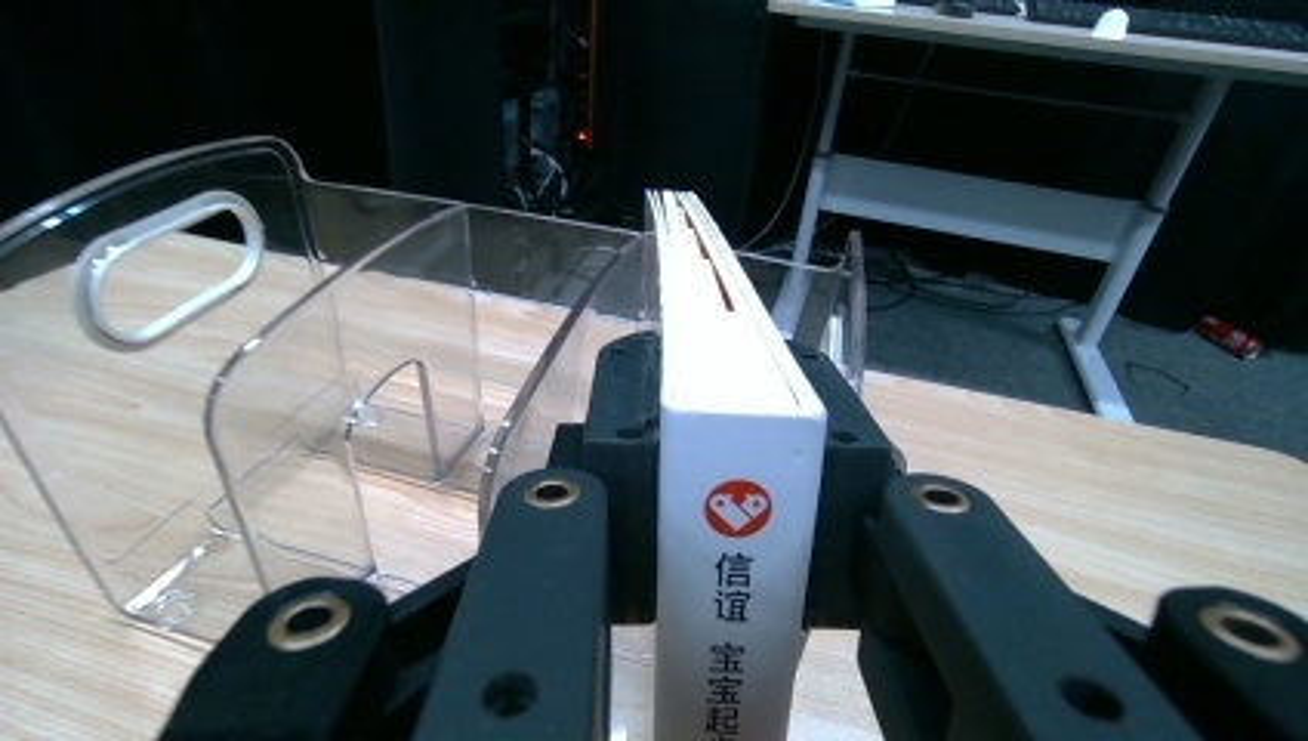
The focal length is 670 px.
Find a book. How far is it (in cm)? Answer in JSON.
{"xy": [726, 510], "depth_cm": 7.5}
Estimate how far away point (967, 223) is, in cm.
161.6
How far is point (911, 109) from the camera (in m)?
1.602
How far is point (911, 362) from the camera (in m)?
1.595
